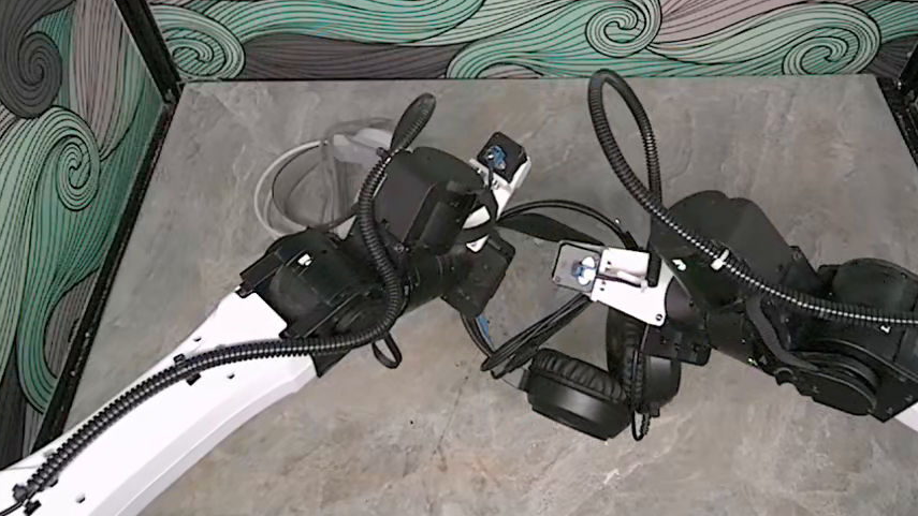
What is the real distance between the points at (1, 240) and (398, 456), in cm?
50.8
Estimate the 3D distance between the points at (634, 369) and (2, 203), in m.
0.72
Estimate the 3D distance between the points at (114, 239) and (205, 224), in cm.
14.8
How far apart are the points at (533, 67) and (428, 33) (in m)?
0.18
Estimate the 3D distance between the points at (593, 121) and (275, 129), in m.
0.80
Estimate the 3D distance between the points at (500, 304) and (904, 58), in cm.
78.2
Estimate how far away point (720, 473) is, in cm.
85.9
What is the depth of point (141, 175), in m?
1.19
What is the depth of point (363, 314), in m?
0.49
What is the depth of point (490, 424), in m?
0.89
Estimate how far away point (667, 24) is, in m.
1.22
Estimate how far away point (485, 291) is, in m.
0.65
